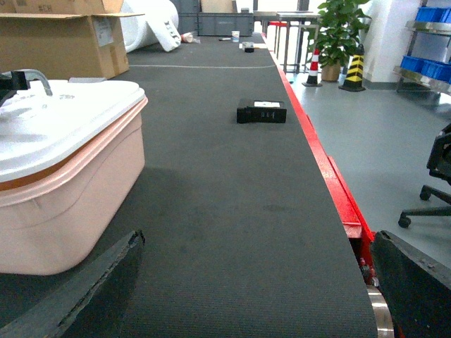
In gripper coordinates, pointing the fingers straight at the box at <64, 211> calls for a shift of 7.3 inches left and 4.3 inches down.
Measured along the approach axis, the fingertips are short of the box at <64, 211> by 6.1 inches.
